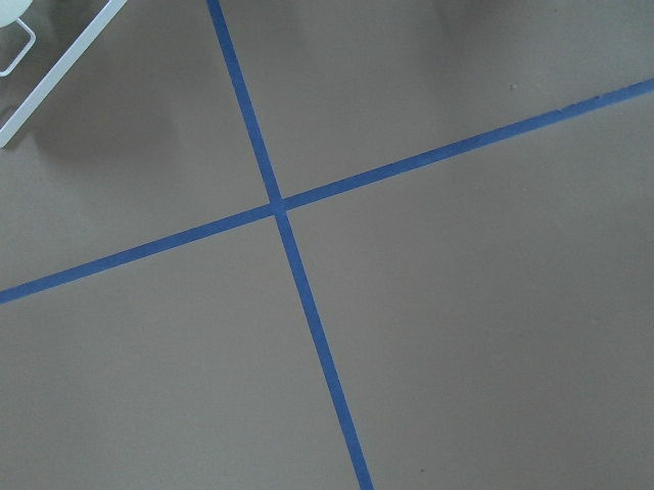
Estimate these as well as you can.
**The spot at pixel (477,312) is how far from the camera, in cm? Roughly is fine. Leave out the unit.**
37

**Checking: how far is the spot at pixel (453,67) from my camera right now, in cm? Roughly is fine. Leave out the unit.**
38

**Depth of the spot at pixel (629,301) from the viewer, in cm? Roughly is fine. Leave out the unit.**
36

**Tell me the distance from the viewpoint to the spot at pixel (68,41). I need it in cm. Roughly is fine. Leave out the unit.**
39

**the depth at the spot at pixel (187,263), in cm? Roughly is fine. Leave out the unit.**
38

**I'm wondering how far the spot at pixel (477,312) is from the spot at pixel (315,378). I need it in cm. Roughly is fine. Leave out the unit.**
14

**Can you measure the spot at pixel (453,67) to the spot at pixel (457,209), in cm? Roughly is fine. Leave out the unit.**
11

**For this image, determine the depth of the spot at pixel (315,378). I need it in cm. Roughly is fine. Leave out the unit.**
37

